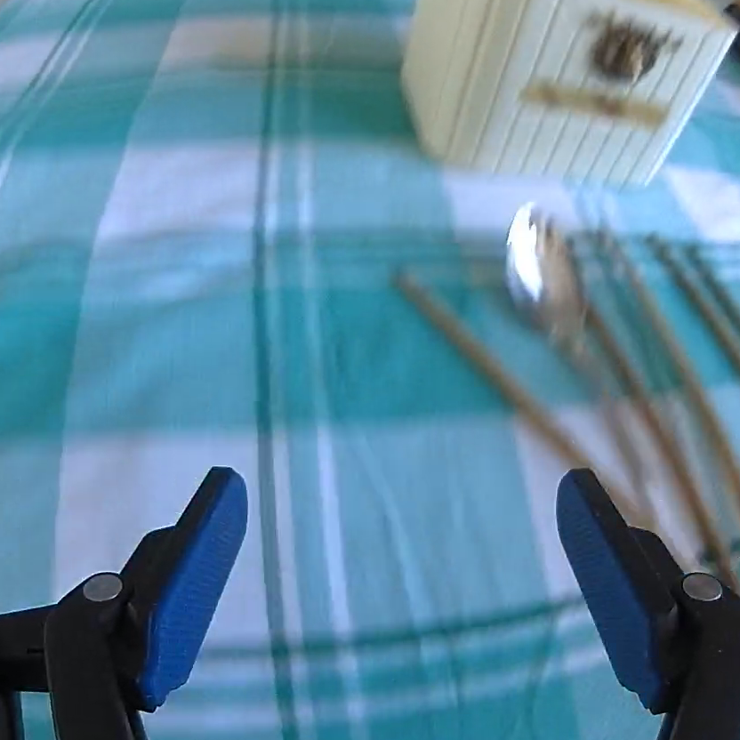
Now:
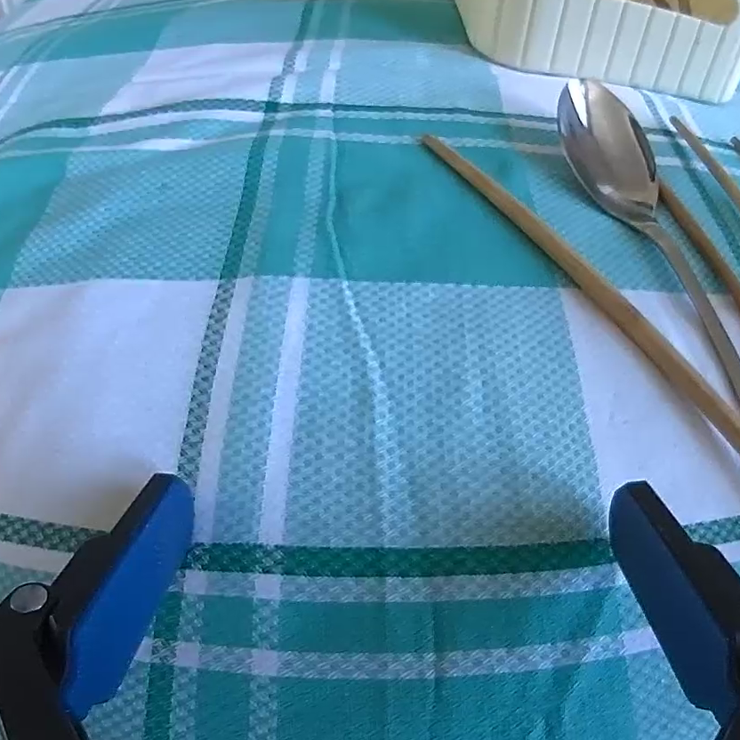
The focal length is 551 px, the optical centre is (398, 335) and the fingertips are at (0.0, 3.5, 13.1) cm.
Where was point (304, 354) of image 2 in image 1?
[339, 496]
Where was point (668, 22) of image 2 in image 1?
[604, 129]
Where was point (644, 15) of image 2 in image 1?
[584, 124]
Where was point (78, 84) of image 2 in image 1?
[58, 191]
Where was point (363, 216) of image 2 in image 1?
[358, 367]
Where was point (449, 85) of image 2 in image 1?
[409, 209]
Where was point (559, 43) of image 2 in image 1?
[505, 150]
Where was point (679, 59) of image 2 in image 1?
[611, 156]
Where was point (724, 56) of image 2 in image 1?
[651, 150]
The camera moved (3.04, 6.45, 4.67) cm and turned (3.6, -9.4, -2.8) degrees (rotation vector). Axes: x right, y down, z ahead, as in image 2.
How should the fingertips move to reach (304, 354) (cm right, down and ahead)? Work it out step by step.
Same point in image 1: (339, 496)
Lens distortion: small
Without the rotation = (339, 496) rotated by (-3.6, 9.4, 2.8) degrees = (421, 532)
Parallax in y = 532 - 354 = 178 px
Pixels from centre = 532 - 335 = 197 px
Depth = (focal length × move down - pixels from centre × move ahead) / parallax = (551 × 6.45 - 197 × 4.67) / 178 = (3553.95 - 919.99) / 178 = 2633.96 / 178 = 14.8 cm
Right of the camera = (x - centre x) × depth / focal length = (304 - 398) × 14.8 / 551 = -2.5 cm
Down from the camera = (y - centre y) × depth / focal length = (354 - 335) × 14.8 / 551 = 0.5 cm
Offset = (right, down, depth) - fingertips = (-2.5, 0.5, 14.8) - (0.0, 3.5, 13.1) = (-2.5, -3.0, 1.7) cm
Is that point where the fingertips would close? no
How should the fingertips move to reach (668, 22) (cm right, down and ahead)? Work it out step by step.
Same point in image 1: (604, 129)
Lens distortion: too large to triangulate
Estimated depth ≈ 21.6 cm
Right of the camera ≈ 13.4 cm
Down from the camera ≈ -15.5 cm
Offset = (right, down, depth) - fingertips = (13.4, -15.5, 21.6) - (0.0, 3.5, 13.1) = (13.4, -19.0, 8.5) cm
Is that point where the fingertips would close? no
